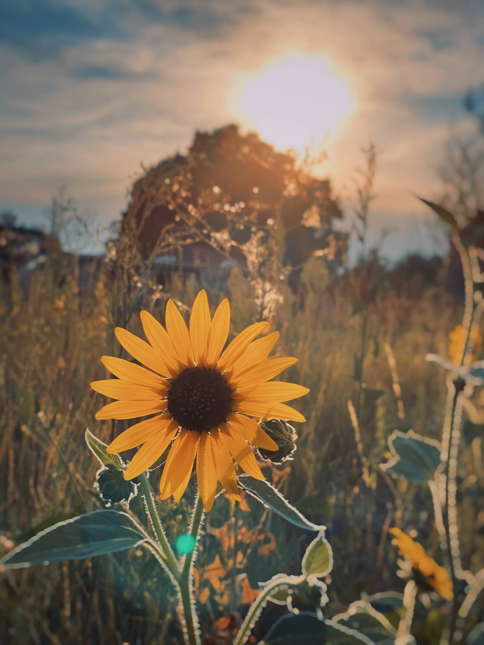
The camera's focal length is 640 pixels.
End to end, the yellow sunflower petal seen at (206, 471) spans about 1.2 in.
From where the picture was taken, the green leaf seen at (275, 502) is about 9.4 in away.
To grasp the sunflower center disc seen at (199, 399), the gripper must open about 1.0 in.
A string stretched from the yellow sunflower petal seen at (206, 471) to the sunflower stem seen at (159, 528) would measure 1.2 in.
The distance between the lens and the sunflower head seen at (197, 397) is 10.1 in.
For the sunflower head seen at (197, 397), the width is 3.4 in.
